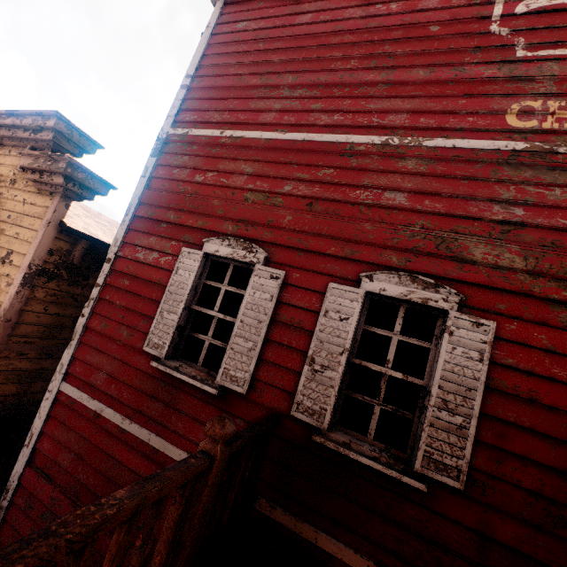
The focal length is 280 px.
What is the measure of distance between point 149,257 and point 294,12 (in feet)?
13.8

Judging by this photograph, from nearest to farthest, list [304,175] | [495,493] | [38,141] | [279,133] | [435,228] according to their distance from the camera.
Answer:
[495,493] → [435,228] → [304,175] → [279,133] → [38,141]

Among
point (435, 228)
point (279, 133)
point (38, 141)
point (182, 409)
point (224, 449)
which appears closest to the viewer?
point (224, 449)

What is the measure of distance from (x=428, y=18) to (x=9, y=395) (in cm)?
821

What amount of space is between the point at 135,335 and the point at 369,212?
3254 millimetres

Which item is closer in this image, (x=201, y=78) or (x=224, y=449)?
(x=224, y=449)

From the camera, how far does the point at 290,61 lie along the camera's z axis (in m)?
4.04

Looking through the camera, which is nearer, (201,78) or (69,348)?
(69,348)

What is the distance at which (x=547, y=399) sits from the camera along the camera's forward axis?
223 centimetres

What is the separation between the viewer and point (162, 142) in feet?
14.4

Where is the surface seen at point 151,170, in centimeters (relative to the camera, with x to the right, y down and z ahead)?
(-201, -172, 432)

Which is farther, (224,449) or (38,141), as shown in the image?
(38,141)

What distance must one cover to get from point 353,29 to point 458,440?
495cm

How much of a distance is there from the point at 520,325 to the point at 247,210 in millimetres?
3021

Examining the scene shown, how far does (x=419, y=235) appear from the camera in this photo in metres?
2.85

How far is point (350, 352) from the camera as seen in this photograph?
2764 mm

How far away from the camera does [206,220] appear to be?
12.4ft

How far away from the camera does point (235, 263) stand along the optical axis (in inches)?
137

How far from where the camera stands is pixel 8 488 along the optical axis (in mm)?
3637

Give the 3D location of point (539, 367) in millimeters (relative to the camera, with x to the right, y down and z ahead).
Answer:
(2071, 678, 2297)

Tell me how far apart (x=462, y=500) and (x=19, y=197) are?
7568 millimetres

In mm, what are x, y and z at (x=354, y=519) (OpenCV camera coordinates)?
(611, 2022, 2428)

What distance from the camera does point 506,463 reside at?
221 cm
